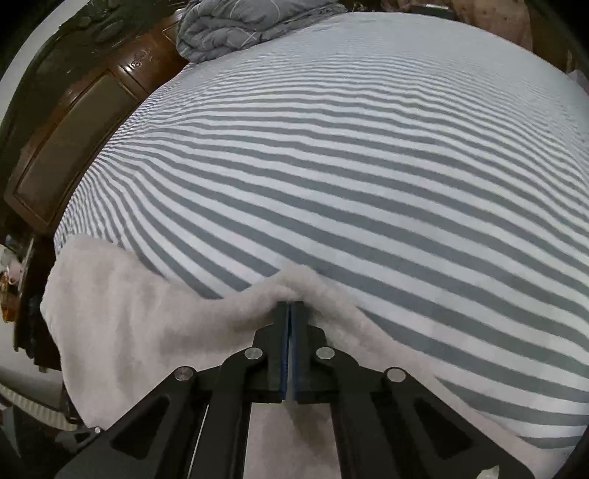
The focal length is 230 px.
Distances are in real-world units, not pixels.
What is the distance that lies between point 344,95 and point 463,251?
0.179 m

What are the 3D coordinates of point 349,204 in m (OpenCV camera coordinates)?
(0.033, -0.026, 0.127)

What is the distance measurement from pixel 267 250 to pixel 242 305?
0.113 ft

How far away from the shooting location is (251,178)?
0.533 feet

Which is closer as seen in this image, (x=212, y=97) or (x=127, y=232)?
(x=127, y=232)

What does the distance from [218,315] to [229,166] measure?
4.86 inches

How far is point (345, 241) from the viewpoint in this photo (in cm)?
11.8

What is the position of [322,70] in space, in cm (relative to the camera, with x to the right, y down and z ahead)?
(3.9, -22.9, 22.2)

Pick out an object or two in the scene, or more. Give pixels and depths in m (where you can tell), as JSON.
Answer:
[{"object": "pants", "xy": [147, 332], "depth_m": 0.130}, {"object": "dark wooden headboard", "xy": [74, 140]}]

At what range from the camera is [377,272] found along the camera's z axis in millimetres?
106

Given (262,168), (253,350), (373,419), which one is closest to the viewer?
(373,419)

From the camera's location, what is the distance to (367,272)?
108 millimetres

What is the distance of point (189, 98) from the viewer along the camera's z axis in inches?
13.46

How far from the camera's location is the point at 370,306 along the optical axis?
10.2 centimetres

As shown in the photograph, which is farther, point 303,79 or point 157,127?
point 157,127

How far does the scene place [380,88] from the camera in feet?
0.563

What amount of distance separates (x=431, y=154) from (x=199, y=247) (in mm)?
175

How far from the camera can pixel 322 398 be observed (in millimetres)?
66
